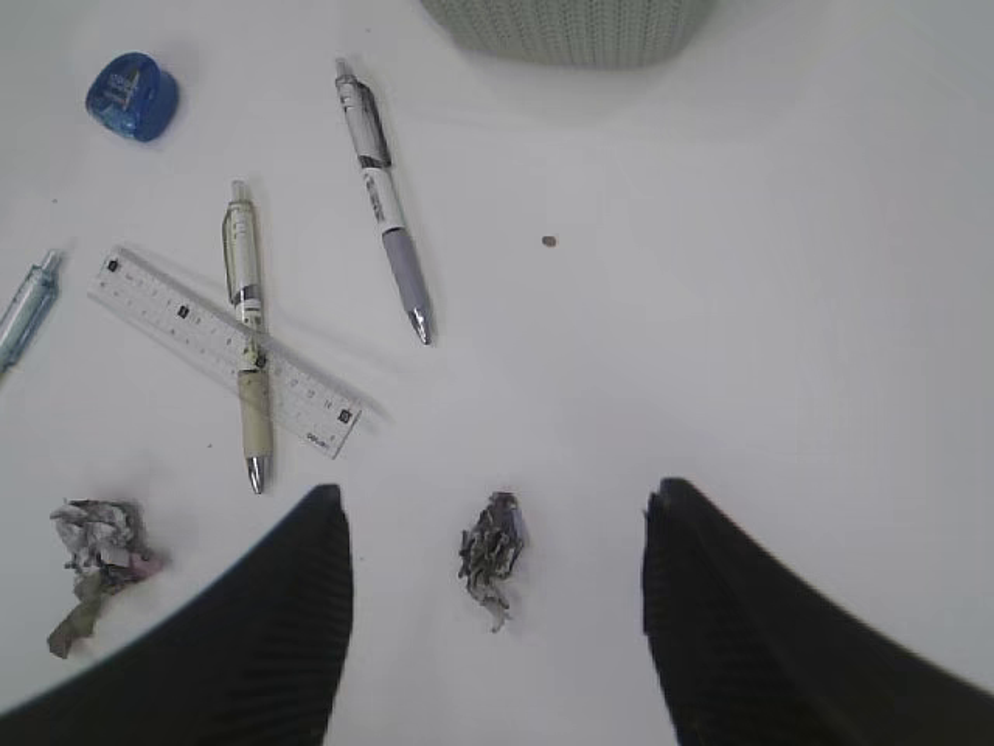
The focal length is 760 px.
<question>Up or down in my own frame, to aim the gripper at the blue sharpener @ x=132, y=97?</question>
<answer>Shift up.</answer>
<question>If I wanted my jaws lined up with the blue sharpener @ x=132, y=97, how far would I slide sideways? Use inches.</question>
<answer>Close to 6.7 in to the left.</answer>
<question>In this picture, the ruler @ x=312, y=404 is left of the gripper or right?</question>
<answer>Left, judging by the image.</answer>
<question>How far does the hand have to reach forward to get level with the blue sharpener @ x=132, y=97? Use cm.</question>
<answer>29.8 cm more.</answer>
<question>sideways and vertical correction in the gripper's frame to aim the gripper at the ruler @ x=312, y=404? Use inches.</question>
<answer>Shift 3.0 in to the left and 3.5 in down.</answer>
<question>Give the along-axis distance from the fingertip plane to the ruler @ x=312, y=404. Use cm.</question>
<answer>It's 19.5 cm.</answer>
